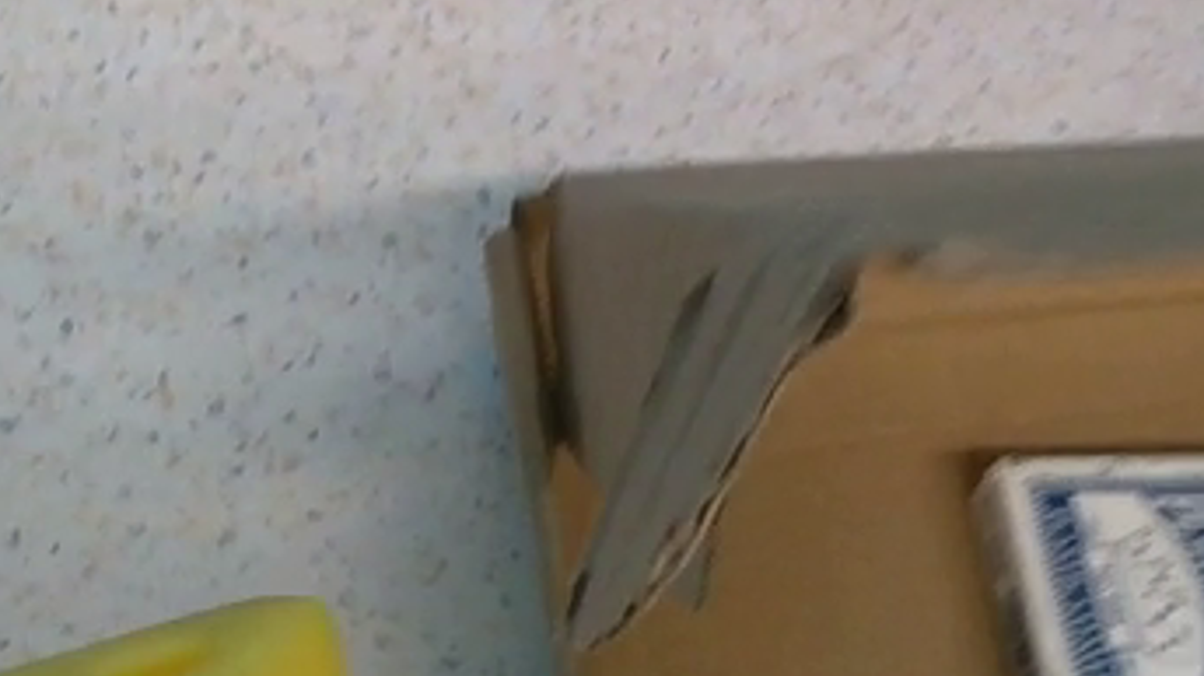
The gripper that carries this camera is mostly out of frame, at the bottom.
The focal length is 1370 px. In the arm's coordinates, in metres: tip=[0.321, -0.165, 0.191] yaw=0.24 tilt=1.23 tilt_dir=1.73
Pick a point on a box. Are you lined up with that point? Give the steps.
Box: pixel (838, 404)
Where the gripper would land if lowered straight down: below the picture
Offset right in the picture: about 0.049 m
Offset up in the picture: about 0.142 m
Picture right, in the arm's axes = (cos(yaw), sin(yaw)) = (cos(0.24), sin(0.24)) = (0.971, 0.238)
Picture up, in the arm's axes = (-sin(yaw), cos(yaw)) = (-0.238, 0.971)
Move = offset right * picture right + offset up * picture up = 0.049 * (0.971, 0.238) + 0.142 * (-0.238, 0.971) = (0.014, 0.150) m
New position = tip + move = (0.321, -0.165) + (0.014, 0.150) = (0.335, -0.015) m
Length of the move = sqrt(0.014^2 + 0.150^2) = 0.151 m
Lined up (within 0.02 m)? 0.151 >= 0.02, so no
